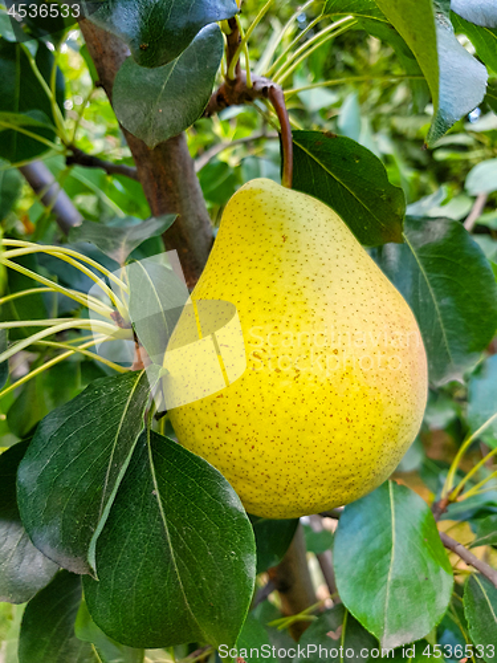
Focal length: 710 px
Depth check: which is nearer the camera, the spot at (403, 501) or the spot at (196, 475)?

Closer: the spot at (196, 475)

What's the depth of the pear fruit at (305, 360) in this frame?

I'd say 0.198 metres.

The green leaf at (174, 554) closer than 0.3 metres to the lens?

Yes

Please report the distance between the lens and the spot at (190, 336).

About 0.218 metres.

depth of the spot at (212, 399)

It's roughly 0.205 metres from the lens.

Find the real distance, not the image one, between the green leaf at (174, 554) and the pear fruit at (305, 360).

Somewhere around 0.064 metres.

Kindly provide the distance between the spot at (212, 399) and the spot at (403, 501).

0.106 metres

